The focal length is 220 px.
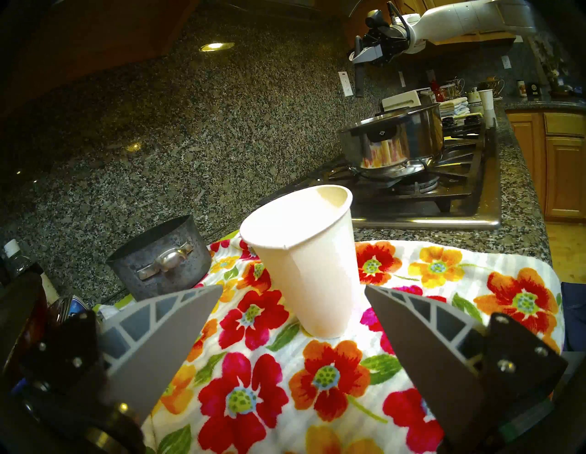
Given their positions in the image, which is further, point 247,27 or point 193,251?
point 247,27

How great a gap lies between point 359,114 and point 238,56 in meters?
0.66

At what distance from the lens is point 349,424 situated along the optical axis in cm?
11.5

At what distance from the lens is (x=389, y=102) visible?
1087 millimetres

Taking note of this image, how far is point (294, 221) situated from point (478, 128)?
28.67 inches

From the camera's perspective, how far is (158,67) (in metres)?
0.45

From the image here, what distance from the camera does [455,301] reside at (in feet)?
0.53

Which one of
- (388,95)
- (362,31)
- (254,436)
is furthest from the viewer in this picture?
(388,95)

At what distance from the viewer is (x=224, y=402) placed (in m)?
0.15

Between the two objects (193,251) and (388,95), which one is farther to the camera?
(388,95)

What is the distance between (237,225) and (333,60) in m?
0.84

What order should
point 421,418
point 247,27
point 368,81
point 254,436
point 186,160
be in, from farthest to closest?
point 368,81 > point 247,27 > point 186,160 > point 254,436 > point 421,418

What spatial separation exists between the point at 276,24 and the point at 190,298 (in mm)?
936

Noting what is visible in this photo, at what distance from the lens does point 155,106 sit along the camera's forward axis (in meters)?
0.46

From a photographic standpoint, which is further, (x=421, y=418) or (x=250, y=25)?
(x=250, y=25)

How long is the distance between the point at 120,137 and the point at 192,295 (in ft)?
1.67

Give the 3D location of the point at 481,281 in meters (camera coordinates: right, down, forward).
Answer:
(0.160, 0.045, 0.166)

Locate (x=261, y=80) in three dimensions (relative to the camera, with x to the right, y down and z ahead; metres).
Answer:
(-0.097, -0.456, 0.647)

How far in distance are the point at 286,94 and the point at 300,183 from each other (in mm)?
323

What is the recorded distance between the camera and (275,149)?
701mm

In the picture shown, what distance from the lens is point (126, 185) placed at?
0.44 meters

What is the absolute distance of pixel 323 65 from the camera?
2.758 ft

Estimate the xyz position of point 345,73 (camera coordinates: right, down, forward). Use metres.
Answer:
(0.243, -0.711, 0.944)
